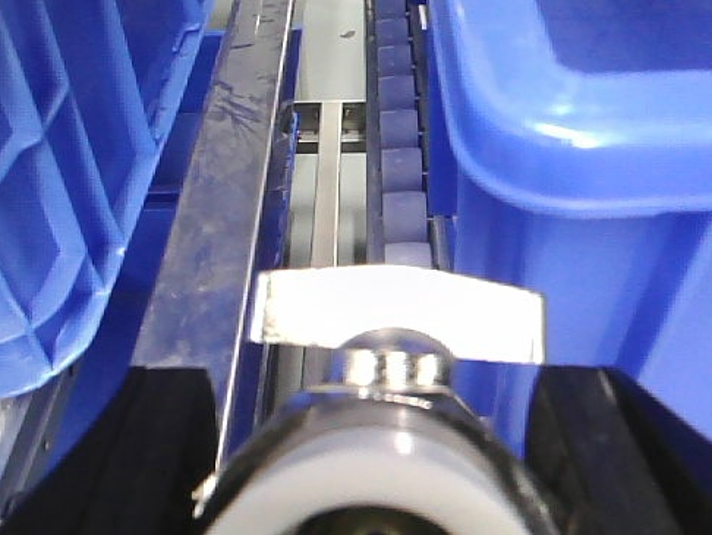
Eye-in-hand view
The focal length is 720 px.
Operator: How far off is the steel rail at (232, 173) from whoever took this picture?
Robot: The steel rail at (232, 173) has a depth from the camera of 34.8 cm.
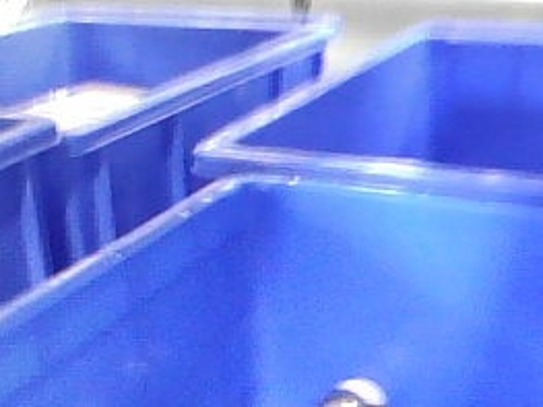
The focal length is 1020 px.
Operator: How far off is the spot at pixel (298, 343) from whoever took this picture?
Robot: The spot at pixel (298, 343) has a depth from the camera of 58.4 cm.
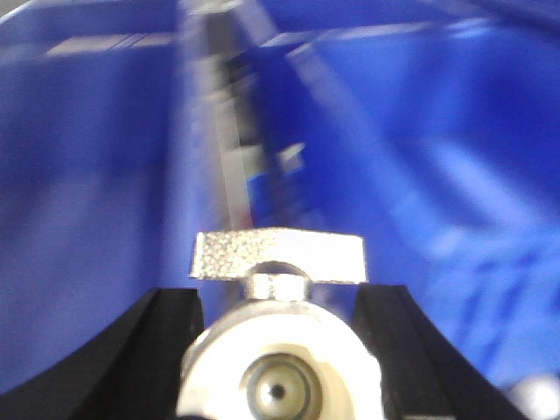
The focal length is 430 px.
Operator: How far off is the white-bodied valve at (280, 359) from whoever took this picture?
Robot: The white-bodied valve at (280, 359) has a depth from the camera of 9.1 cm.
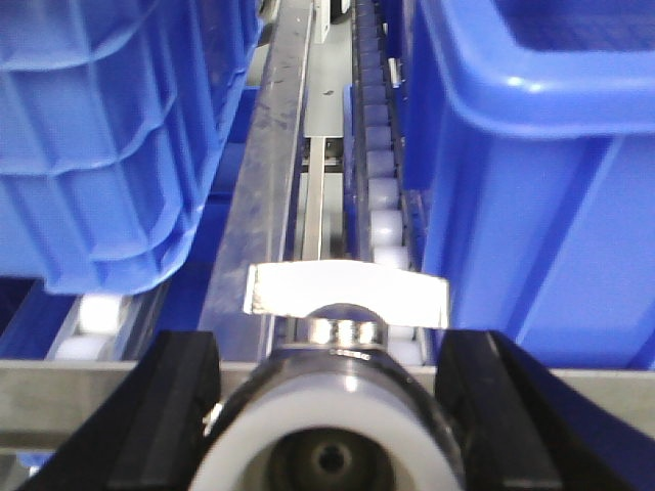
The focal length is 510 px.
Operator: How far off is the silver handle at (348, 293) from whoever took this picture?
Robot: The silver handle at (348, 293) has a depth from the camera of 10.7 cm.
